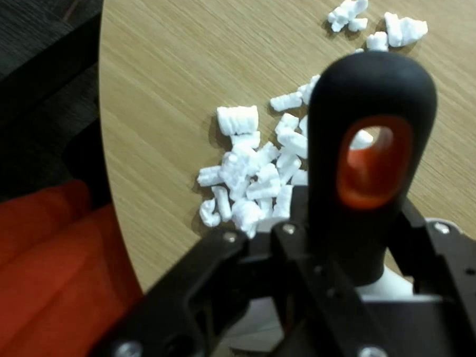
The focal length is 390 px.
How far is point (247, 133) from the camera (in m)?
0.314
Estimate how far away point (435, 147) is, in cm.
33.1
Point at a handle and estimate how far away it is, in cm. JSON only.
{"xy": [374, 91], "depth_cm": 10.0}
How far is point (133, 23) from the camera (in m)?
0.309
